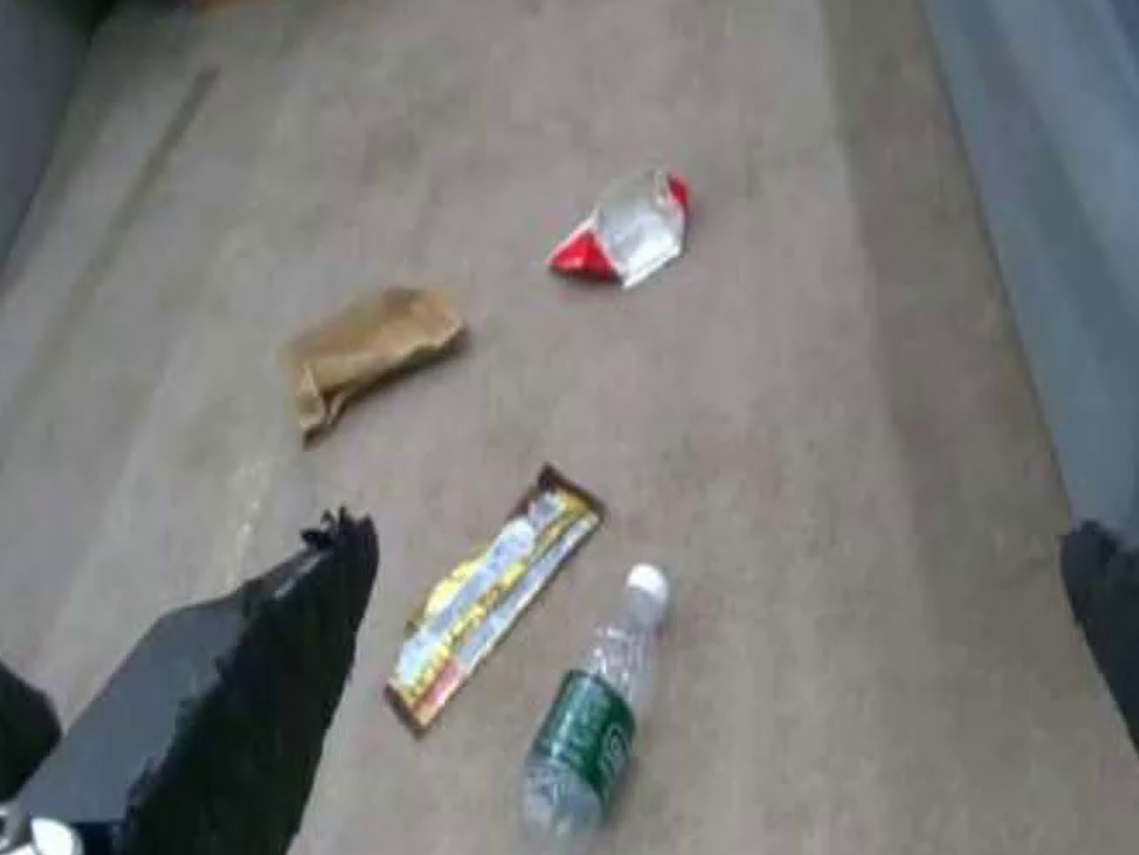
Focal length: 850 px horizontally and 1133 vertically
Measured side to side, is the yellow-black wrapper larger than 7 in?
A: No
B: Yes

A

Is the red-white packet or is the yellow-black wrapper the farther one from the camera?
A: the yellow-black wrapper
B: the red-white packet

B

